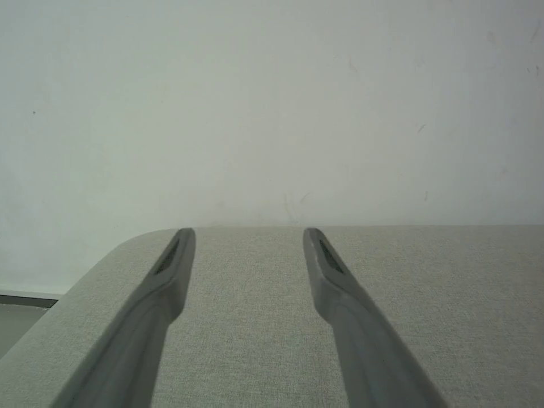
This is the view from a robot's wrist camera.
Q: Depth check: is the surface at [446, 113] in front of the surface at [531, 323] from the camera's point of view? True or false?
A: False.
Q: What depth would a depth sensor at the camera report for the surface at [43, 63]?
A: 481 millimeters.
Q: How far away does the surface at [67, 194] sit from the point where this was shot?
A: 621 millimeters.
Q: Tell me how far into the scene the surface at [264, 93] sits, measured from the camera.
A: 467 millimeters.
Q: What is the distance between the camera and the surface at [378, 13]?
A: 394 millimeters.
